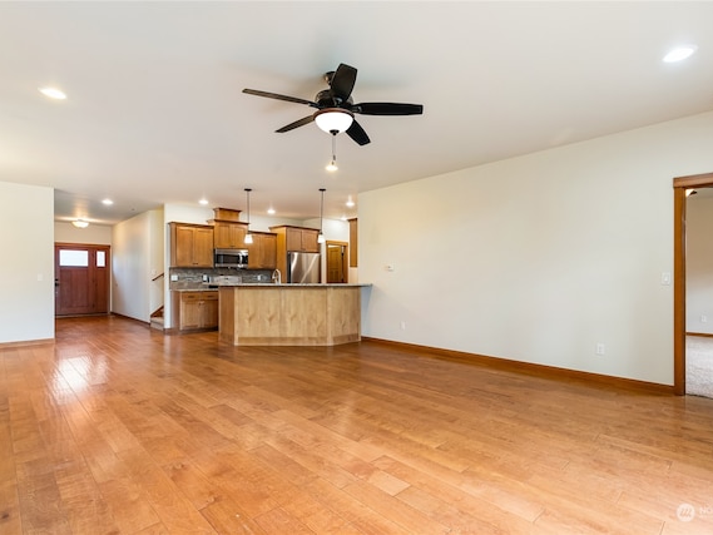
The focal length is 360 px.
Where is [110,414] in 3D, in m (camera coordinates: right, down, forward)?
(-2.06, 1.23, 3.13)

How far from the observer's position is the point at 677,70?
266 cm

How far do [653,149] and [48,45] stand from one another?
5.22 m

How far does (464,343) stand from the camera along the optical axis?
16.8 ft

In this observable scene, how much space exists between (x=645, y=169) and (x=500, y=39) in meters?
2.50

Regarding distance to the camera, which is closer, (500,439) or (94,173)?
(500,439)

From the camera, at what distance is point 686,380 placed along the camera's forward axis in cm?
376

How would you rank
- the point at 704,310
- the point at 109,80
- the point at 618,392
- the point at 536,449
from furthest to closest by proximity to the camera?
the point at 704,310, the point at 618,392, the point at 109,80, the point at 536,449

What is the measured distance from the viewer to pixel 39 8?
2127 mm

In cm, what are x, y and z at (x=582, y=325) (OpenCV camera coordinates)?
(259, 66, 407)

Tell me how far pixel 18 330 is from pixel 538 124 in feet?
26.7

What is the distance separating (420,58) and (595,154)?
266 centimetres

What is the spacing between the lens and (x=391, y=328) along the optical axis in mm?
6155

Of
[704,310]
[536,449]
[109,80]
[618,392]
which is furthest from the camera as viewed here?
[704,310]

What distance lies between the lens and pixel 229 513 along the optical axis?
1821 mm

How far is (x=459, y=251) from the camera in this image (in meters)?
5.23

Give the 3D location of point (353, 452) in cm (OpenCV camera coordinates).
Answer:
(-1, 123, 241)

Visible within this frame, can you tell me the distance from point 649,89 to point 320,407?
153 inches

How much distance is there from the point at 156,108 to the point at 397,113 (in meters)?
2.22

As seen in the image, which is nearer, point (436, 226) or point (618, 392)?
point (618, 392)

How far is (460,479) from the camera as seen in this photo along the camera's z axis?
2082 mm

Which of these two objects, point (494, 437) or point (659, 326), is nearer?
point (494, 437)

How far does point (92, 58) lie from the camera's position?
2.59 meters
